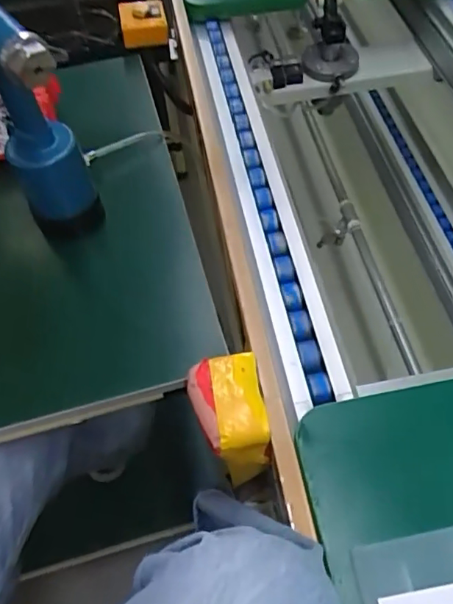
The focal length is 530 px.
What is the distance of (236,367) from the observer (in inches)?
19.71

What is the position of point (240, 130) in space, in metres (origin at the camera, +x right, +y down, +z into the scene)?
(0.021, -0.251, 0.779)

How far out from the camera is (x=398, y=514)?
0.411 meters

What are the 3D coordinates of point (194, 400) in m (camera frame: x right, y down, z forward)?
(-0.029, 0.091, 0.485)

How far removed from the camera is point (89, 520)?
1.349 metres

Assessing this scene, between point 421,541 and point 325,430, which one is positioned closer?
point 421,541

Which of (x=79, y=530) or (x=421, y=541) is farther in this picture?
(x=79, y=530)

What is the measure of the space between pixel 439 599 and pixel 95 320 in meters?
0.603

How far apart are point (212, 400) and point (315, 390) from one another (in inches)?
4.26

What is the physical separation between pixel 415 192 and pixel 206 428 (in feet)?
3.177

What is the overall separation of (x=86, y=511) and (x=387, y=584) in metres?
1.136

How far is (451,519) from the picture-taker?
0.403 meters

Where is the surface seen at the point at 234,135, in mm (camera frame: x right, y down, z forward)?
(13, -246, 788)

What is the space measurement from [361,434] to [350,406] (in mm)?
26

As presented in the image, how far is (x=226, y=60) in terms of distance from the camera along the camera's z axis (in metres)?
0.899

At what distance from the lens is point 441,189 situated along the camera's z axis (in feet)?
4.487

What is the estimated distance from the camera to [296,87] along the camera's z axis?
3.342ft

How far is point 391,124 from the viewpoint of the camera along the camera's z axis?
135.6 centimetres

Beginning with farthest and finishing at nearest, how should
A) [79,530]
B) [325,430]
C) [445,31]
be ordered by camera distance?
1. [79,530]
2. [445,31]
3. [325,430]

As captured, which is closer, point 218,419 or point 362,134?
point 218,419

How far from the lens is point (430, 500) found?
0.414 meters

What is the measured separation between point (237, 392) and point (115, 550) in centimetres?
77.1

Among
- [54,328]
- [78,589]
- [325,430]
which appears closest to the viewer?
[325,430]
